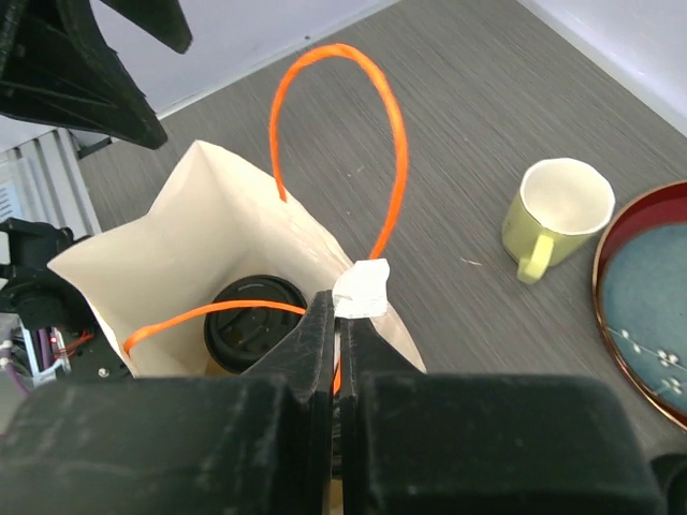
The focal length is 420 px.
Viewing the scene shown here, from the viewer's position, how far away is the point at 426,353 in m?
0.448

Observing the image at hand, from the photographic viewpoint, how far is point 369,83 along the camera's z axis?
60.8cm

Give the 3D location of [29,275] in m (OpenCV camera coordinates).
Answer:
(-0.280, 0.016, 0.368)

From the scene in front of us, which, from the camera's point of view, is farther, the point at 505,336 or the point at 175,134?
the point at 175,134

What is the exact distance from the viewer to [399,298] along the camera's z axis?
0.476m

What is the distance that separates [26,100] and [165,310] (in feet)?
0.483

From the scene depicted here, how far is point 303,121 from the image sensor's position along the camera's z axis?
58.9 cm

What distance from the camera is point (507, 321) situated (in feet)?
1.490

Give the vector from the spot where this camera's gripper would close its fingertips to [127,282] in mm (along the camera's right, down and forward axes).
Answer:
(-126, -3, 98)

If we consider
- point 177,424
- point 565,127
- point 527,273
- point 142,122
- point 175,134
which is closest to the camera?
point 177,424

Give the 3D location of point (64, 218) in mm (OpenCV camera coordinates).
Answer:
(-377, -52, 560)

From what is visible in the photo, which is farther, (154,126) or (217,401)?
(154,126)

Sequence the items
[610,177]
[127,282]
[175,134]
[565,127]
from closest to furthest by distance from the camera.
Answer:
[127,282] < [610,177] < [565,127] < [175,134]

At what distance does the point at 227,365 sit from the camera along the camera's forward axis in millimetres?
326

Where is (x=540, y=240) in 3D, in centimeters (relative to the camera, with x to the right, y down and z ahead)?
(17.9, -1.5, 38.3)

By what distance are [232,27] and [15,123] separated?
0.342m

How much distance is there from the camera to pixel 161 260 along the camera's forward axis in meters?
0.268

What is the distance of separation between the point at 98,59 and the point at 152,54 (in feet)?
1.662

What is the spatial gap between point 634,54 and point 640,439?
500 millimetres

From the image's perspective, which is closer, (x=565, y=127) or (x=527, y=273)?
(x=527, y=273)

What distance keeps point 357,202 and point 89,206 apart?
36.4 centimetres

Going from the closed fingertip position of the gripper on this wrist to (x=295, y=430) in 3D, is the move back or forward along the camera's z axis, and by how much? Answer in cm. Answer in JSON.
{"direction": "back", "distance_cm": 10.1}

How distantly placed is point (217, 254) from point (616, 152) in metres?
0.503

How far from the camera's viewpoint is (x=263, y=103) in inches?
24.01

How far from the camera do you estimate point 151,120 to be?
0.224 metres

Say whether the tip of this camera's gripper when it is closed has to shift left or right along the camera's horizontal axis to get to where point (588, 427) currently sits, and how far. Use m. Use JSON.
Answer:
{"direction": "right", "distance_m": 0.022}

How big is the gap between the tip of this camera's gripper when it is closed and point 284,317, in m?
0.195
